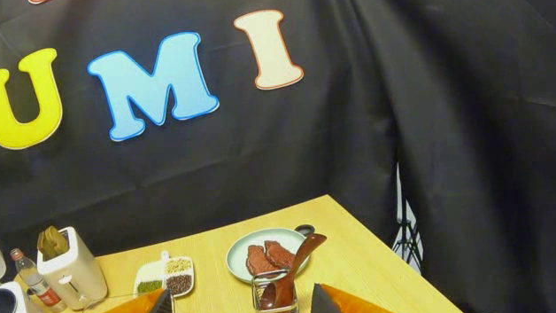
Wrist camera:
Query: Report the depth value at the small bottle near <33, 282>. Roughly is fine.
Result: Around 402 millimeters.
Query: I'm trying to figure out if the wooden spoon near <298, 262> or point <360, 182> is closer to the camera. Which?
Result: The wooden spoon near <298, 262>.
Query: How far does the wooden spoon near <298, 262> sit from point <192, 166>? Roughly is fine.
Result: Around 515 millimeters.
Query: What's the range from the camera to point <441, 301>? Roughly is fine.
Result: Around 406 millimeters.
Query: Can you tell if point <115, 285> is more than 400 millimeters away from the camera?
Result: Yes.
Query: Estimate the distance from the camera to the toaster near <72, 266>. Roughly is fine.
Result: Around 448 millimeters.
Query: Range to point <342, 115>? Roughly is fine.
Result: Around 902 millimeters.
